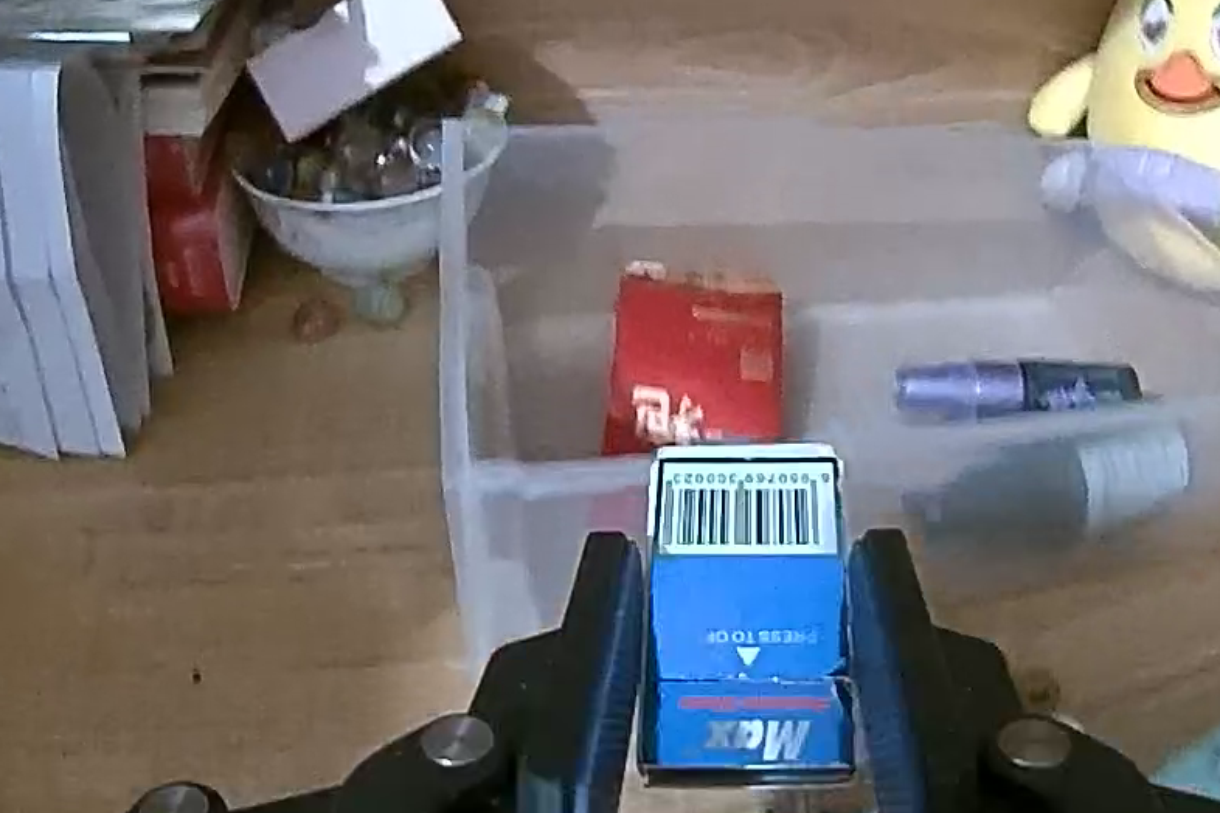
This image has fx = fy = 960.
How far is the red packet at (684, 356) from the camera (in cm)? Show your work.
Real span ≈ 5.6 cm
Edge pixels: (610, 358), (785, 354)
Span in the image = sqrt((785 - 610)^2 + (358 - 354)^2) = 175 px
Distance = focal length * real span / span in the image = 960 * 5.6 / 175 = 30.7 cm
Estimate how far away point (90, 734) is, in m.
0.183
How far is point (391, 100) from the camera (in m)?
0.334
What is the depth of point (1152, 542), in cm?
27.9
